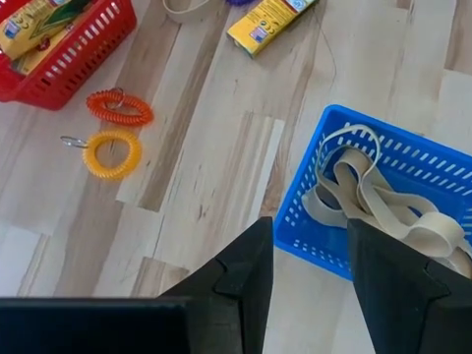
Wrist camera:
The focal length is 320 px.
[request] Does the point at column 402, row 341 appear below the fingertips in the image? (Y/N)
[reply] Y.
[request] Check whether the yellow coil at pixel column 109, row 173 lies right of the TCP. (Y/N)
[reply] N
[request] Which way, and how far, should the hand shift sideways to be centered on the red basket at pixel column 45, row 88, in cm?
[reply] 22.0 cm left, roughly.
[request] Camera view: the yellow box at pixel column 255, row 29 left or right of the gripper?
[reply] Left!
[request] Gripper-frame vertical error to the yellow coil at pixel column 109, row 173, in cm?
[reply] Move 3.9 cm down.
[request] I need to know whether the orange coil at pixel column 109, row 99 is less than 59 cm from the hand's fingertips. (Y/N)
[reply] Y
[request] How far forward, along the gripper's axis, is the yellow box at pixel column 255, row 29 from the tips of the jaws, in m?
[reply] About 0.238 m.
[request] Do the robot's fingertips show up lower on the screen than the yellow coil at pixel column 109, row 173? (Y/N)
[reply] Y.
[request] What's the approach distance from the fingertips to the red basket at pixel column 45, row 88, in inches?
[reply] Approximately 7.7 in.
